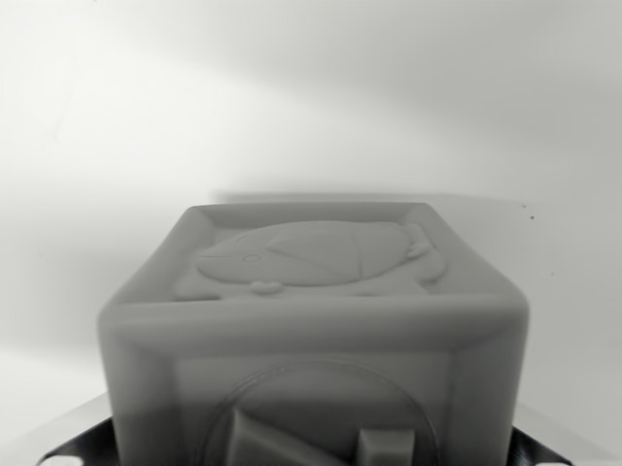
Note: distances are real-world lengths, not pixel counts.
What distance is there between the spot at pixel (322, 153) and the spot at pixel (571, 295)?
Around 7.5 centimeters.
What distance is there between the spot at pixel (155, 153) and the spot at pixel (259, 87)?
Around 3.0 centimeters.
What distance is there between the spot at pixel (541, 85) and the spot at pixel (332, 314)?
Around 8.0 centimeters.
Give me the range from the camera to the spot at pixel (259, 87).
Around 11.6 centimeters.
